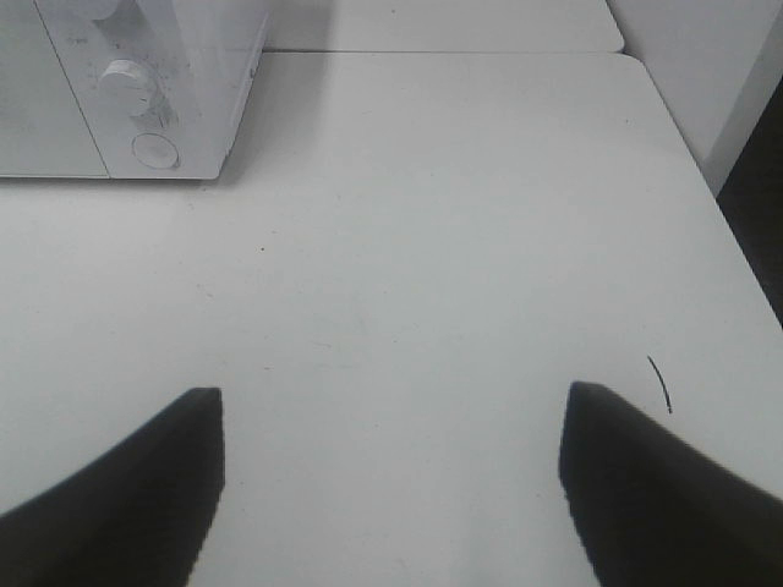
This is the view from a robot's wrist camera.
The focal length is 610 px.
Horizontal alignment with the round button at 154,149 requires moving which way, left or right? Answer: left
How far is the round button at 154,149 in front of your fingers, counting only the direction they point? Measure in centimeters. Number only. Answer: 39.7
